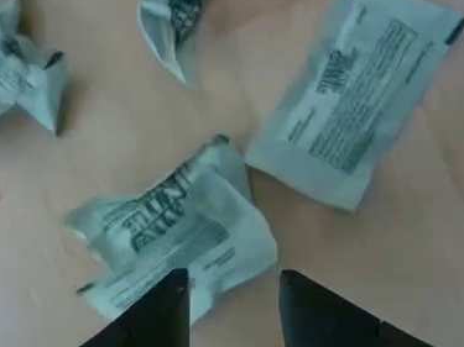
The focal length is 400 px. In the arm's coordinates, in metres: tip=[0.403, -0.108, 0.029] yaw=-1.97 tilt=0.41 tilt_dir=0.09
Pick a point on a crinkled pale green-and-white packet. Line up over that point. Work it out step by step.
Crinkled pale green-and-white packet: pixel (175, 238)
Where the gripper would land: (237, 285)
Error right in the picture ≈ -0.018 m
Error up in the picture ≈ 0.013 m
Picture right, in the arm's axes = (cos(yaw), sin(yaw)) = (cos(-1.97), sin(-1.97)) = (-0.389, -0.921)
Picture up, in the arm's axes = (-sin(yaw), cos(yaw)) = (0.921, -0.389)
Move = error right × picture right + error up × picture up = -0.018 × (-0.389, -0.921) + 0.013 × (0.921, -0.389) = (0.019, 0.012) m
Goal = tip + move = (0.403, -0.108) + (0.019, 0.012) = (0.422, -0.096) m
Length of the move = √(0.019² + 0.012²) = 0.022 m
Lined up before moving (within 0.02 m)? 0.022 ≥ 0.02, so no
